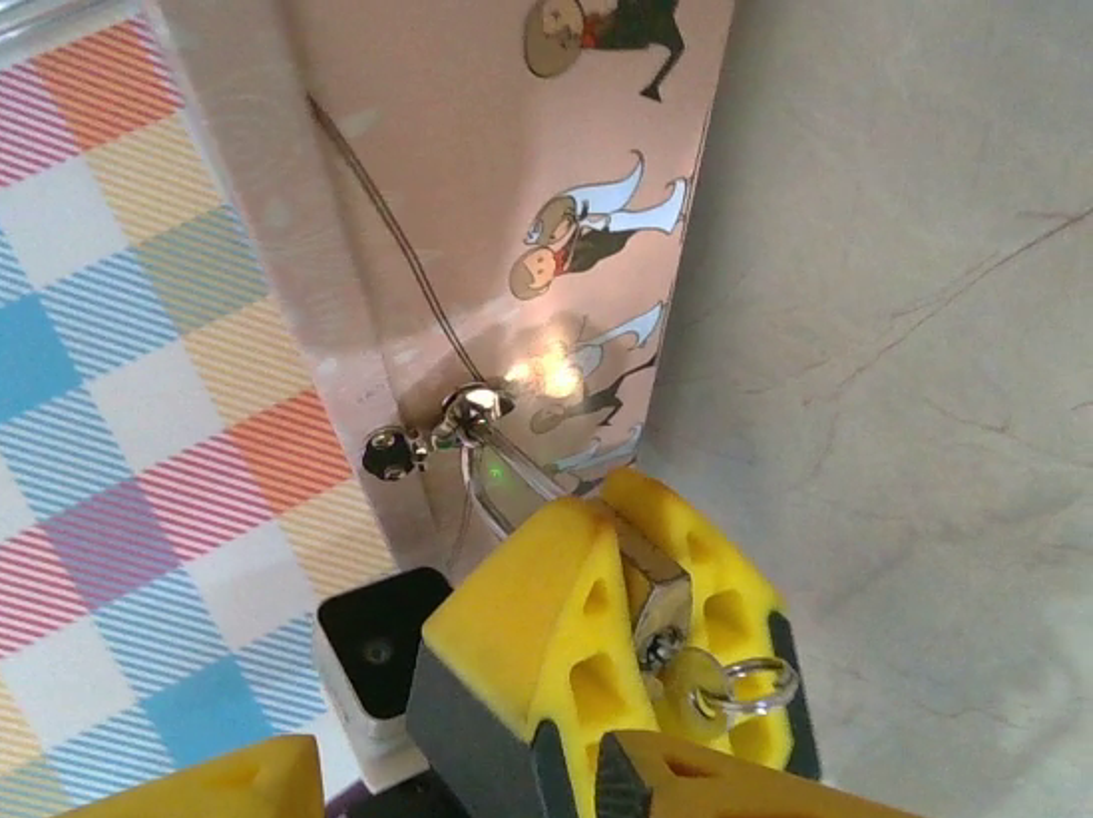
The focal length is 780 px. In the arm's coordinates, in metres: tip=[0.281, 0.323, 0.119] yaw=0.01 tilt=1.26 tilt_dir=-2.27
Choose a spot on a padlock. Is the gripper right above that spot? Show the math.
Padlock: at (659, 578)
Going straight down, the gripper lands: right of the picture
Error right in the picture ≈ -0.010 m
Error up in the picture ≈ -0.029 m
Picture right, in the arm's axes = (cos(yaw), sin(yaw)) = (cos(0.01), sin(0.01)) = (1.000, 0.010)
Picture up, in the arm's axes = (-sin(yaw), cos(yaw)) = (-0.010, 1.000)
Move = error right · picture right + error up · picture up = -0.010 · (1.000, 0.010) + (-0.029) · (-0.010, 1.000) = (-0.010, -0.029) m
Target = tip + move = (0.281, 0.323) + (-0.010, -0.029) = (0.271, 0.294) m
Length of the move = √((-0.010)² + (-0.029)²) = 0.031 m
Lined up (within 0.02 m)? 0.031 ≥ 0.02, so no
